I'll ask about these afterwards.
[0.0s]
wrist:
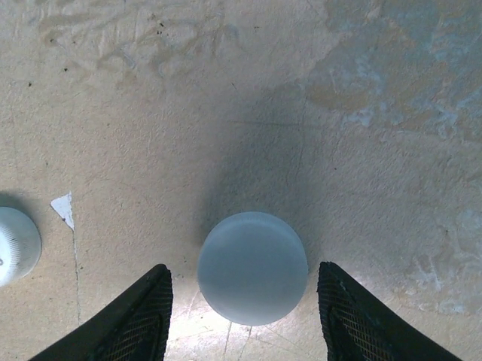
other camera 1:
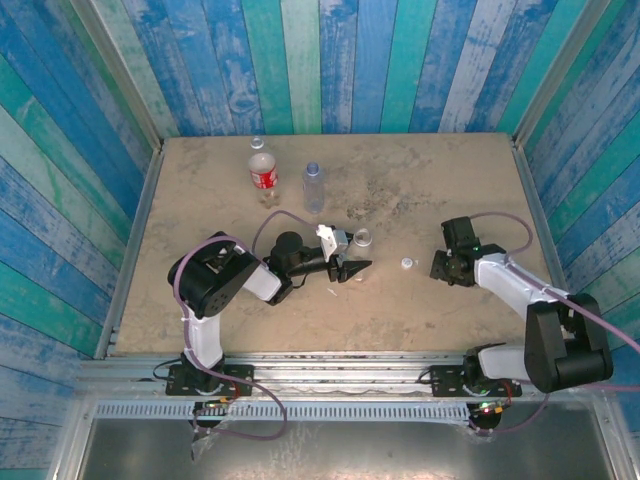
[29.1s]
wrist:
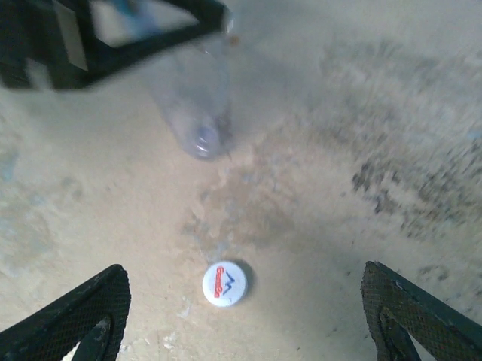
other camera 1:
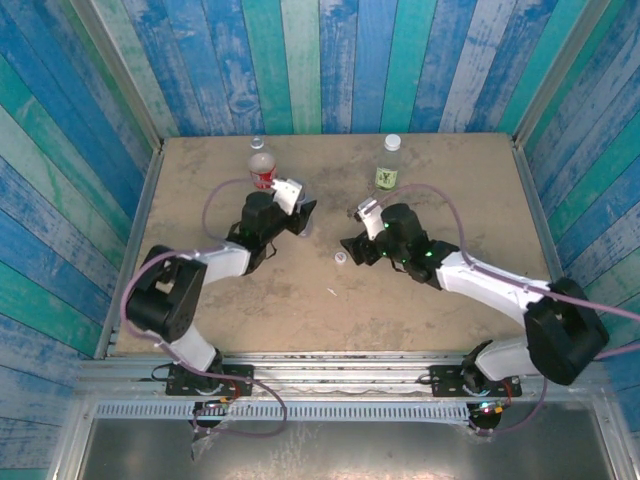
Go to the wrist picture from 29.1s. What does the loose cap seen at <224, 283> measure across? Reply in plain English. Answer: Around 3.3 centimetres, I'd say.
